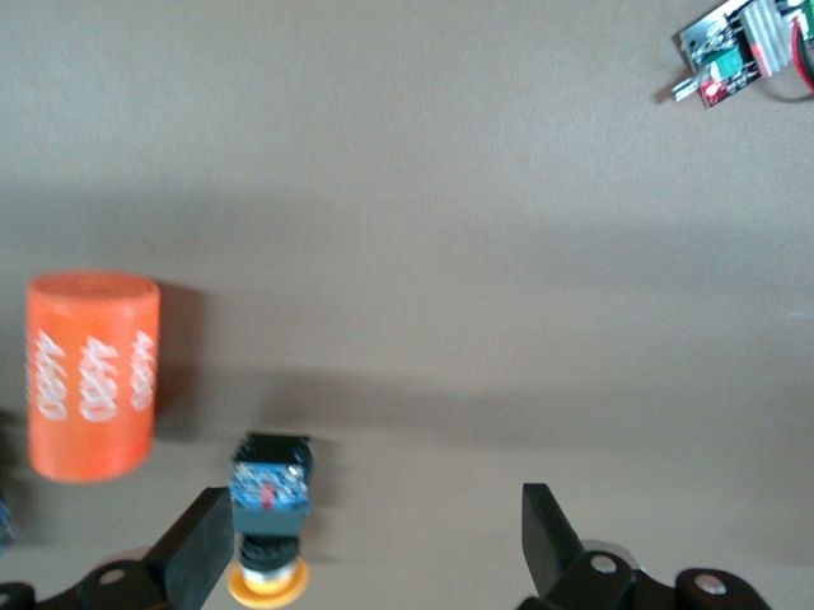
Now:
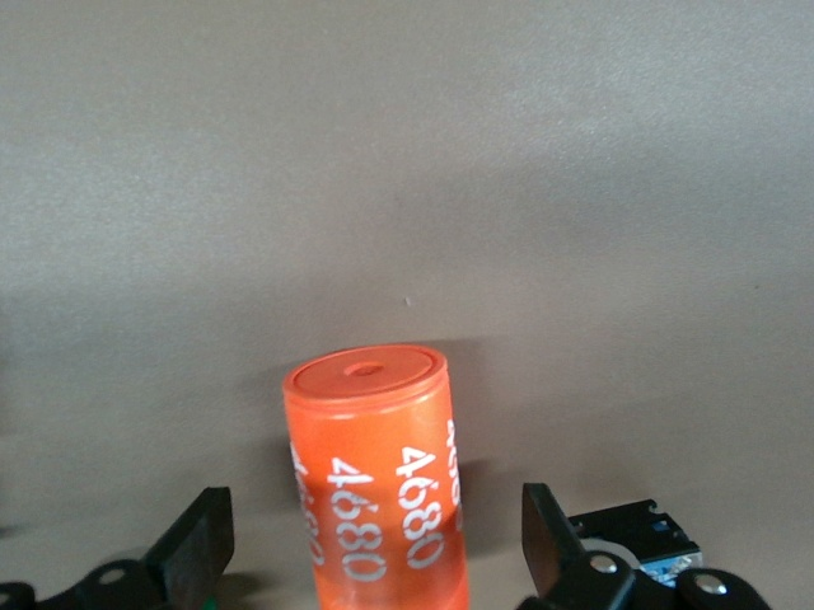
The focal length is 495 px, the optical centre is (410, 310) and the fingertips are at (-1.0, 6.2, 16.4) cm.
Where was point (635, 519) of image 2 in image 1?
[284, 441]
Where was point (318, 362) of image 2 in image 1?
[69, 273]
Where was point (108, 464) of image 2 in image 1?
out of view
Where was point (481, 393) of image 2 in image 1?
[198, 327]
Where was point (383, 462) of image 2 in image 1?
[78, 345]
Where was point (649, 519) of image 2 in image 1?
[293, 443]
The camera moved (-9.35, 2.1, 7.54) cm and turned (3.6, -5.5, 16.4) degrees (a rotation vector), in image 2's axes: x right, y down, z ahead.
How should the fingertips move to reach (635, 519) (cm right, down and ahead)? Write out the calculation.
Same point in image 1: (284, 441)
Lens distortion: small
Without the rotation = (284, 441) rotated by (-3.6, 5.5, -16.4) degrees = (377, 496)
Parallax in x = 377 - 635 = -258 px
Pixels from centre = 377 - 410 = -33 px
Depth = (focal length · move right - pixels from centre · move ahead) / parallax = (495 · (-9.35) - (-33) · 7.54) / (-258) = (-4628.25 - (-248.82)) / (-258) = -4379.43 / (-258) = 17.0 cm
Right of the camera = (x - centre x) · depth / focal length = (635 - 410) · 17.0 / 495 = 7.7 cm
Down from the camera = (y - centre y) · depth / focal length = (519 - 310) · 17.0 / 495 = 7.2 cm
Offset = (right, down, depth) - fingertips = (7.7, 7.2, 17.0) - (-1.0, 6.2, 16.4) = (8.7, 1.0, 0.6) cm
Would closing now pinch that exact spot? no
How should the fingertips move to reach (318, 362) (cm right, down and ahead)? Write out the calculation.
Same point in image 1: (69, 273)
Lens distortion: small
Without the rotation = (69, 273) rotated by (-3.6, 5.5, -16.4) degrees = (141, 391)
Parallax in x = 141 - 318 = -177 px
Pixels from centre = 141 - 410 = -269 px
Depth = (focal length · move right - pixels from centre · move ahead) / parallax = (495 · (-9.35) - (-269) · 7.54) / (-177) = (-4628.25 - (-2028.26)) / (-177) = -2599.99 / (-177) = 14.7 cm
Right of the camera = (x - centre x) · depth / focal length = (318 - 410) · 14.7 / 495 = -2.7 cm
Down from the camera = (y - centre y) · depth / focal length = (362 - 310) · 14.7 / 495 = 1.5 cm
Offset = (right, down, depth) - fingertips = (-2.7, 1.5, 14.7) - (-1.0, 6.2, 16.4) = (-1.7, -4.7, -1.7) cm
Would closing now pinch that exact spot? no
